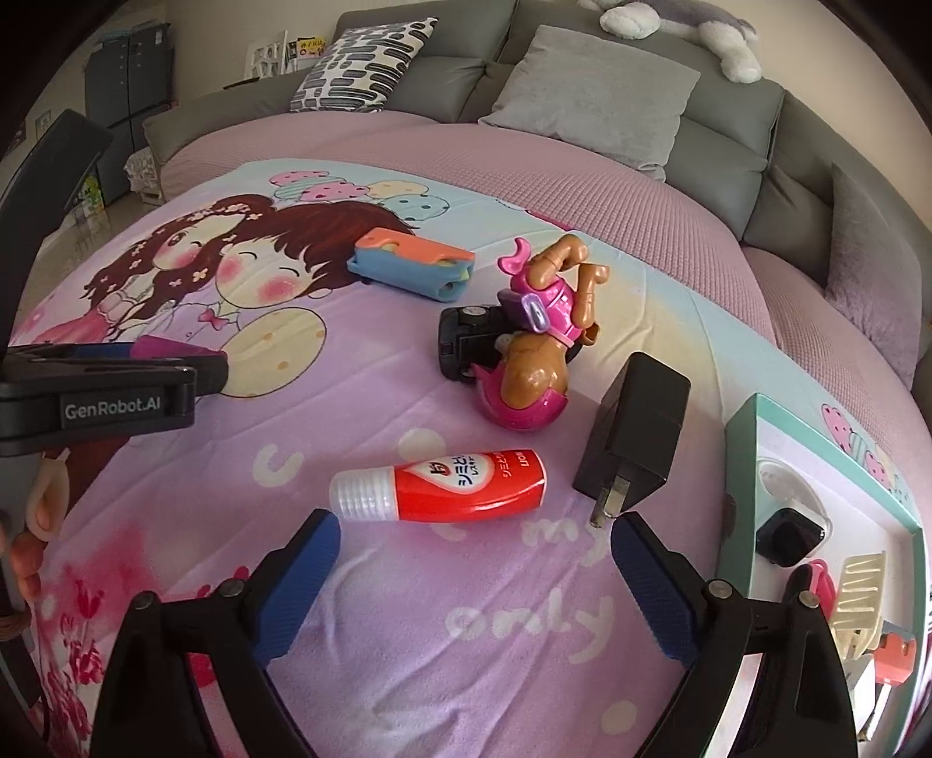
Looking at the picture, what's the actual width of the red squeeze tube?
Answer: 0.021 metres
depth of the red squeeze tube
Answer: 0.116 metres
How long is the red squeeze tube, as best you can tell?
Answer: 0.076 metres
